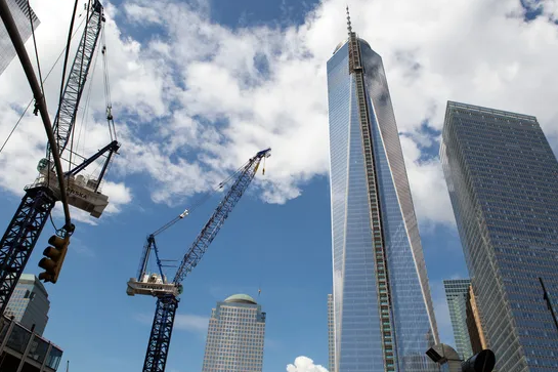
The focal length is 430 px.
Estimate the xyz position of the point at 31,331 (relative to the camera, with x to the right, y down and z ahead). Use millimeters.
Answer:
(-43698, 25643, 76190)

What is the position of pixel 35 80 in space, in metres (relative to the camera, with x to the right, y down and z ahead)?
(-5.52, -2.39, 9.80)

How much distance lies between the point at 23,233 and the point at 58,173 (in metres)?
59.9

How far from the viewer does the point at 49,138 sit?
35.5 feet

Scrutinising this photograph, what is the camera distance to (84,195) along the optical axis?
69.2 m

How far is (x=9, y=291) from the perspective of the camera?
194ft

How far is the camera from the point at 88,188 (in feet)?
229

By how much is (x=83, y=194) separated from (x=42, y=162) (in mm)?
7797

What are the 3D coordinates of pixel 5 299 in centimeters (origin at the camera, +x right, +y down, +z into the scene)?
(-3708, 1541, 5859)

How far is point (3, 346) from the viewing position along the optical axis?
220ft

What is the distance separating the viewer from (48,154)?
70323mm

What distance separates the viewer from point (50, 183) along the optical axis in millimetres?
65067

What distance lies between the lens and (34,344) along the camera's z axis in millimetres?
77430

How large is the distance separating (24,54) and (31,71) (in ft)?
1.28

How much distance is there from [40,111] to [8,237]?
6184 centimetres

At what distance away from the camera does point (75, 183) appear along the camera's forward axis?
68.8m
